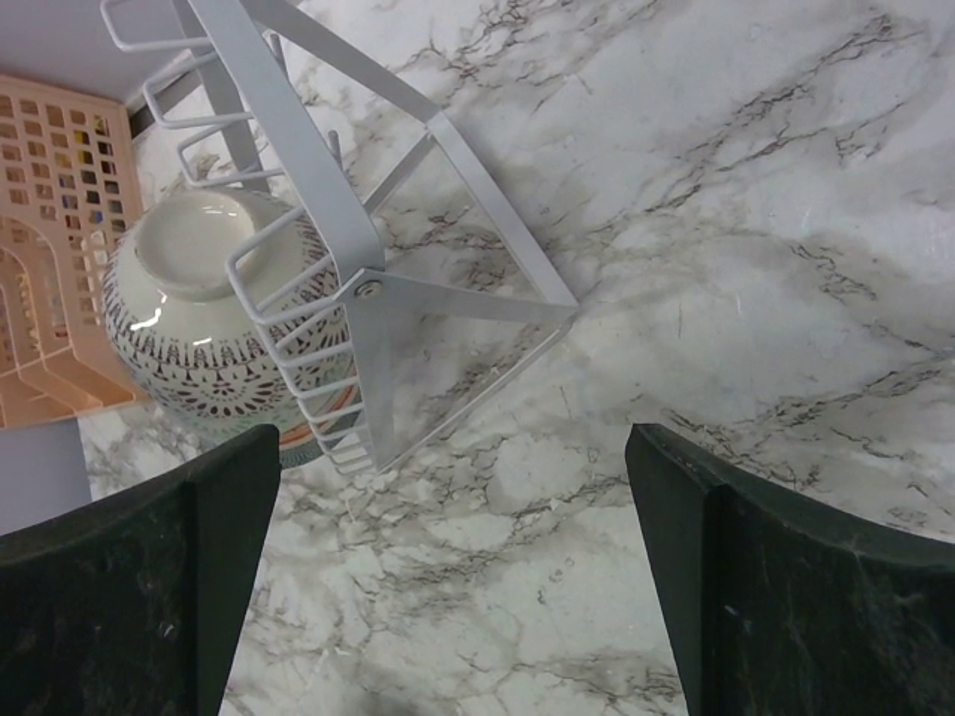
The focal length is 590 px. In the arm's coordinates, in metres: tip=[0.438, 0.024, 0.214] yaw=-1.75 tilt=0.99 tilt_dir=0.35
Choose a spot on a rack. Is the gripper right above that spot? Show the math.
Rack: at (240, 63)
Going straight down, the gripper lands at: (689, 371)
Error right in the image ≈ -0.068 m
Error up in the image ≈ 0.104 m
Image right, in the arm's axes = (cos(yaw), sin(yaw)) = (cos(-1.75), sin(-1.75)) = (-0.178, -0.984)
Image up, in the arm's axes = (-sin(yaw), cos(yaw)) = (0.984, -0.178)
Move = error right · image right + error up · image up = -0.068 · (-0.178, -0.984) + 0.104 · (0.984, -0.178) = (0.114, 0.048) m
New position = tip + move = (0.438, 0.024) + (0.114, 0.048) = (0.552, 0.072) m
Length of the move = √(0.114² + 0.048²) = 0.124 m
Lined up (within 0.02 m)? 0.124 ≥ 0.02, so no
